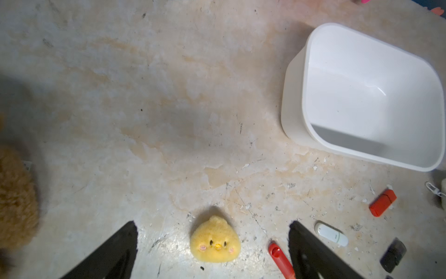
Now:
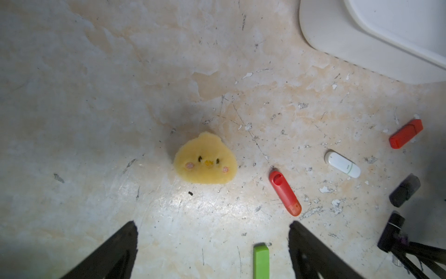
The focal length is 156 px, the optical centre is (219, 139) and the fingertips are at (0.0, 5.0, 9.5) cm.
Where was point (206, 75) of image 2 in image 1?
[214, 168]
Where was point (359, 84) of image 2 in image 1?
[335, 164]
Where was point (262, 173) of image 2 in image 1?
[262, 245]
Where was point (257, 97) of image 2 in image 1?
[254, 182]
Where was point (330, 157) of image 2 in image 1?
[319, 228]
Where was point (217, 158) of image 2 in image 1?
[225, 241]
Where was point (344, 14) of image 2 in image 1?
[308, 134]
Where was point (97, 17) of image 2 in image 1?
[139, 136]
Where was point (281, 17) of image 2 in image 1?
[268, 122]
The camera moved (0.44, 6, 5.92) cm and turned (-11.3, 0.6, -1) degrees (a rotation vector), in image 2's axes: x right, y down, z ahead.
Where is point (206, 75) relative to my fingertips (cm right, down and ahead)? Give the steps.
Match in image 1: (214, 168)
Lens distortion: small, but non-square pixels can throw off triangulation
Estimated depth ~ 17.1 cm
Right of the camera ~ -1.4 cm
Down from the camera ~ -6.6 cm
From the fingertips = (right, down, depth) - fingertips = (-1.4, -6.6, 17.1) - (0.0, 5.0, 9.5) = (-1.4, -11.6, 7.6) cm
Between the fingers? no
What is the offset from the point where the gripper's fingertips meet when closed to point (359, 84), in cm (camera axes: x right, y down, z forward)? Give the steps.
Match in image 1: (335, 164)
Lens distortion: small, but non-square pixels can throw off triangulation
Estimated depth ~ 21.3 cm
Right of the camera ~ 19.2 cm
Down from the camera ~ -7.1 cm
From the fingertips = (right, down, depth) - fingertips = (19.2, -7.1, 21.3) - (0.0, 5.0, 9.5) = (19.2, -12.1, 11.8) cm
Between the fingers? no
